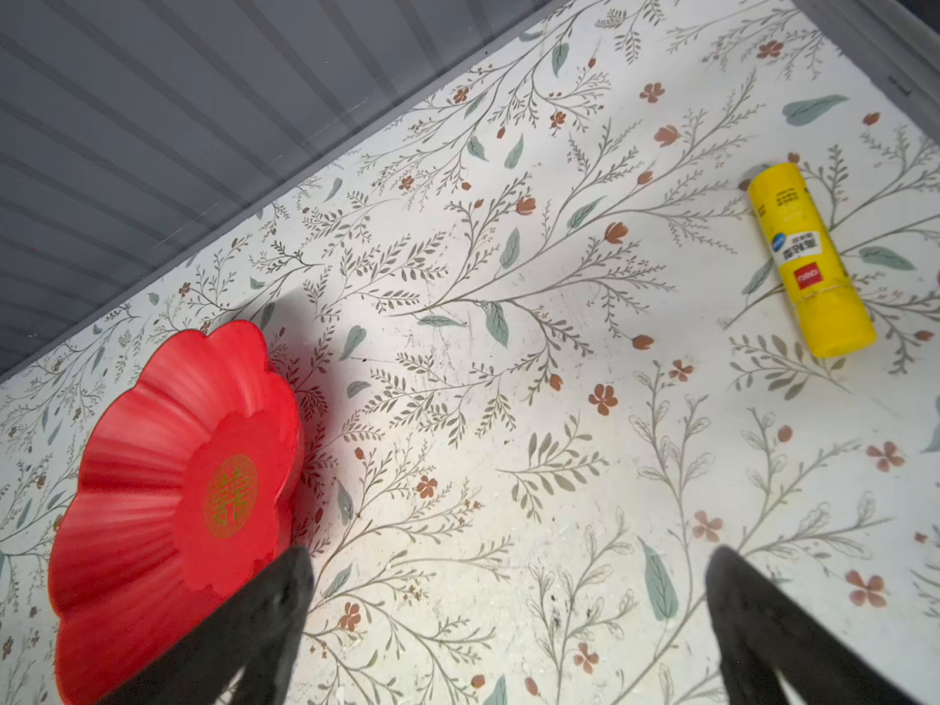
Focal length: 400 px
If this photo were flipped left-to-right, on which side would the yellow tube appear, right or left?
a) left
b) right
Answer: a) left
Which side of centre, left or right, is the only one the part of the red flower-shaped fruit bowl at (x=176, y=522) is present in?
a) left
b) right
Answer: a) left
